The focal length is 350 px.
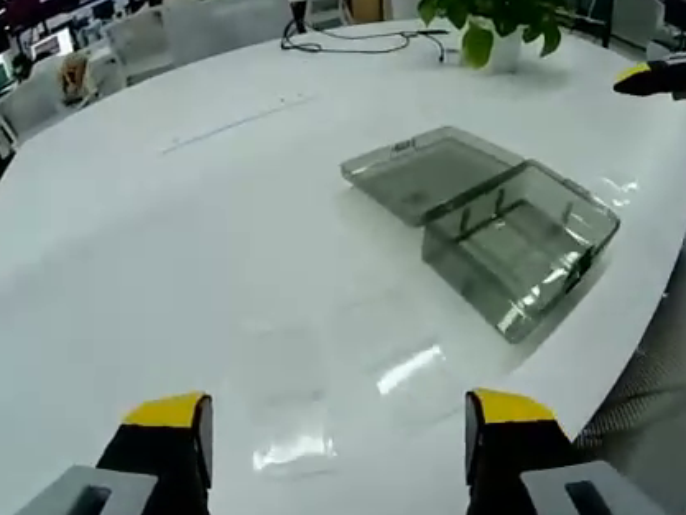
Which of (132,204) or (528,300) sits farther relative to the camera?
(132,204)

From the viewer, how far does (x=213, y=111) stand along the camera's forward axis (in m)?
0.553

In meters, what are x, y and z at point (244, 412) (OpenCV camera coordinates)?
(-0.064, 0.102, 0.206)

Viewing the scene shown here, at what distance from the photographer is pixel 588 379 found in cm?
19.8

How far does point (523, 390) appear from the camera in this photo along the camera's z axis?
0.202 metres

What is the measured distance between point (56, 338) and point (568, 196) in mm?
513

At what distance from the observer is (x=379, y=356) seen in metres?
0.231

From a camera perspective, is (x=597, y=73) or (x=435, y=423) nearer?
(x=435, y=423)

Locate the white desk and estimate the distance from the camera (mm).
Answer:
(132, 247), 320 mm

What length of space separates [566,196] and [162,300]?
15.31 inches

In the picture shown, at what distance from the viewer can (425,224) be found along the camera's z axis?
25.7 centimetres

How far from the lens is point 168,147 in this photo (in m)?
0.471

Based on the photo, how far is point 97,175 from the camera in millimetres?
443

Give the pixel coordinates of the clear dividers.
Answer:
[296,402]

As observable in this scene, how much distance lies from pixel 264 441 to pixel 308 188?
0.259m

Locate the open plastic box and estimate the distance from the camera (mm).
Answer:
[512,241], 296 mm

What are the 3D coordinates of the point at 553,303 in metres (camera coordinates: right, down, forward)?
(0.142, 0.032, 0.203)

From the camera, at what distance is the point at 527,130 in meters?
0.447

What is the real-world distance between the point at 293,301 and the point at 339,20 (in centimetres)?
313.9

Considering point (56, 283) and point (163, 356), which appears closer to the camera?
point (163, 356)
